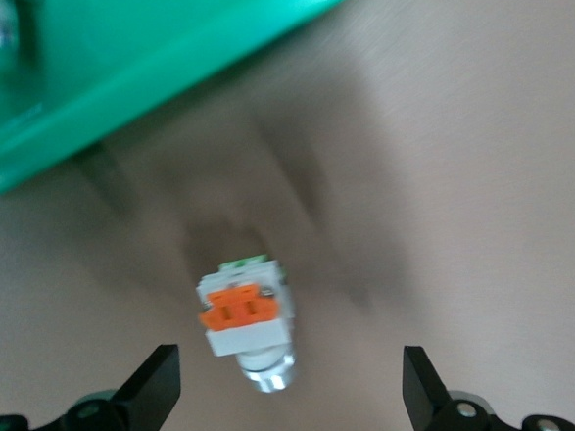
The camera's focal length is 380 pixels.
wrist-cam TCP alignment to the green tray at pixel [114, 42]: Left: 7.2 centimetres, up: 13.1 centimetres
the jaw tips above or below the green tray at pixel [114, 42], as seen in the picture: Below
